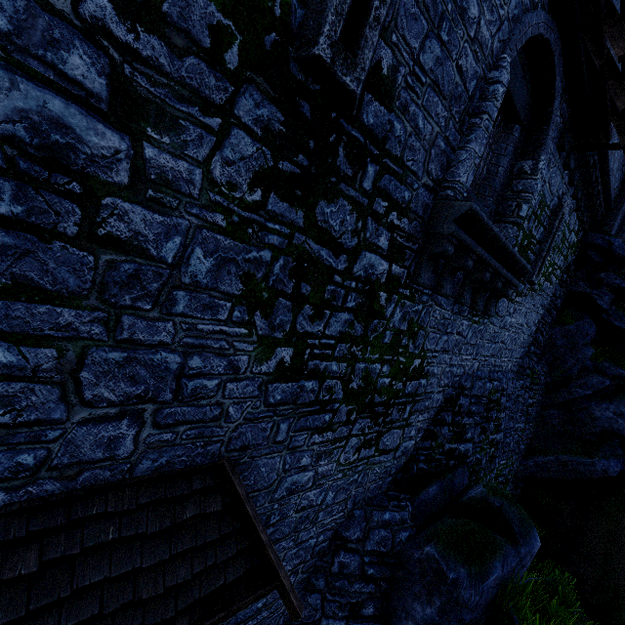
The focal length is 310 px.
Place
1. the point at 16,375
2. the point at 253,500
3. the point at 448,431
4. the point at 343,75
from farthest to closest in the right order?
the point at 448,431, the point at 253,500, the point at 343,75, the point at 16,375

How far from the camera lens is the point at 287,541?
5.25 m

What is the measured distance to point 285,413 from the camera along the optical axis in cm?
423

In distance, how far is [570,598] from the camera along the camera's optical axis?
845cm

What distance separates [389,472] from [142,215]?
7.13 m

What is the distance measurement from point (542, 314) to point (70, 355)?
47.5 feet

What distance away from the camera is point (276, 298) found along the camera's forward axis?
3529 mm

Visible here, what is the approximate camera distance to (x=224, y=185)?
2.77 metres

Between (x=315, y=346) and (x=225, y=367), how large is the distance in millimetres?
1302

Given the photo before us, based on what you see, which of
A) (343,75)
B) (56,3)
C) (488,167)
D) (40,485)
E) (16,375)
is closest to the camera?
(56,3)

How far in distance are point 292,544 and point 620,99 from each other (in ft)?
31.8

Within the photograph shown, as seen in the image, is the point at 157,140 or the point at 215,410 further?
the point at 215,410

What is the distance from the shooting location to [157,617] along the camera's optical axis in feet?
9.61

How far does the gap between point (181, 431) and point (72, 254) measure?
197 cm

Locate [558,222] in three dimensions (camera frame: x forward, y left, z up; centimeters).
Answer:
(916, -720, 265)

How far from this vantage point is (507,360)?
10812mm

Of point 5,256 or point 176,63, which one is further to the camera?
point 176,63

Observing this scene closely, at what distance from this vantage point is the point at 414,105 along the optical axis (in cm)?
401

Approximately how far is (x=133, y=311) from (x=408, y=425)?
6.28 m

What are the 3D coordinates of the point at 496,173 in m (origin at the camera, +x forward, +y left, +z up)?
(6.93, -4.08, 3.09)

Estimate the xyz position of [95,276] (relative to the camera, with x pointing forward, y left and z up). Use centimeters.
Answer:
(236, 164, 27)

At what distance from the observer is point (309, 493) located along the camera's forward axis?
5223mm

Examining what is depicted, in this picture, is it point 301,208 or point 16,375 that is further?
point 301,208
